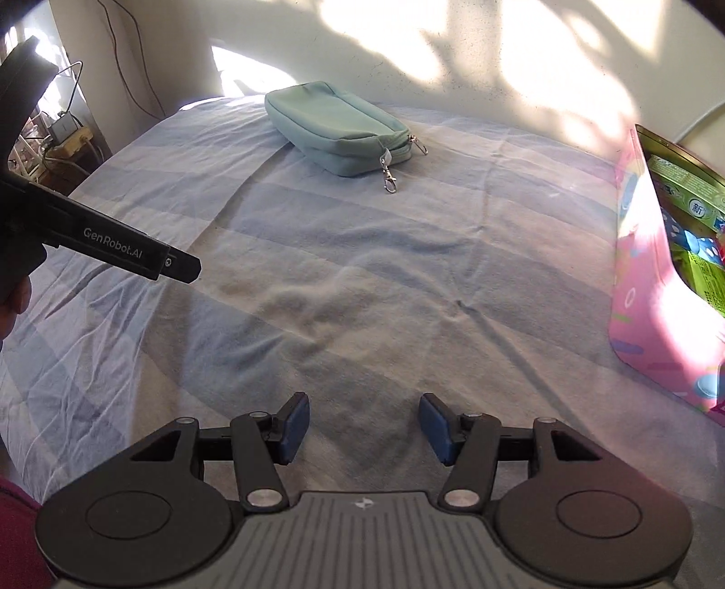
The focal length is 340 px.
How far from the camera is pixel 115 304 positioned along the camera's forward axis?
221 mm

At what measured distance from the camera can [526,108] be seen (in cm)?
32.1

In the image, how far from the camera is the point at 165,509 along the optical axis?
0.154 ft

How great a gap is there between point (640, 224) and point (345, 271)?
212mm

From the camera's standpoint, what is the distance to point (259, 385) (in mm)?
177

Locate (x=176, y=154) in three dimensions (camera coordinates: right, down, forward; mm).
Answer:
(-255, -222, 358)

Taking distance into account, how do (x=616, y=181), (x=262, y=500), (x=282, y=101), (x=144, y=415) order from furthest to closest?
1. (x=282, y=101)
2. (x=616, y=181)
3. (x=144, y=415)
4. (x=262, y=500)

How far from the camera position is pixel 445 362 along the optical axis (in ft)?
0.582

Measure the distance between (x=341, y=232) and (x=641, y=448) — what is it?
24.7 centimetres

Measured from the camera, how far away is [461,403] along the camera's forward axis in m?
0.164

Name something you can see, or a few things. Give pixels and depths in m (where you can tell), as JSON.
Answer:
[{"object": "pink patterned box", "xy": [652, 291], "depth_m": 0.132}, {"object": "power strip", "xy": [74, 142]}]

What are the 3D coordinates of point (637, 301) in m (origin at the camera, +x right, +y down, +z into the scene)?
(0.155, -0.011, 0.147)

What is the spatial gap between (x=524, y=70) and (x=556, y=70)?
0.131 ft

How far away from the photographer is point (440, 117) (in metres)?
0.354

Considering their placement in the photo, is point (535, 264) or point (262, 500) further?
point (535, 264)

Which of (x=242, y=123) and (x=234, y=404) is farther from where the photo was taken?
(x=242, y=123)

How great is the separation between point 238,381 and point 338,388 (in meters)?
0.058

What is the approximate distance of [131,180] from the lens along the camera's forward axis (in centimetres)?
33.9
